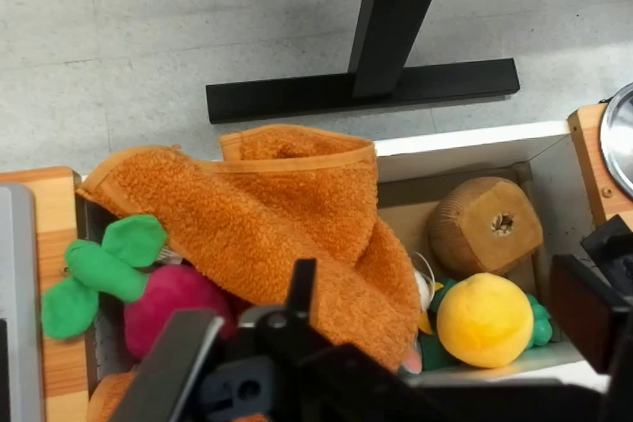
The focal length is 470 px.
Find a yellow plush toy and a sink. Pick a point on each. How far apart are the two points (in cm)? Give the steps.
Yellow plush toy: pixel (485, 320), depth: about 30.7 cm
Sink: pixel (466, 137), depth: about 32.8 cm
Difference in the image plane: about 12.4 cm
Depth difference = 32.8 - 30.7 = 2.1 cm
Straight-line distance = sqrt(difference in the image plane^2 + depth difference^2) = sqrt(12.4^2 + 2.1^2) = 12.6 cm
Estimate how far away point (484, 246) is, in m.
0.331
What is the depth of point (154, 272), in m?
0.277
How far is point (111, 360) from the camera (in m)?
0.279
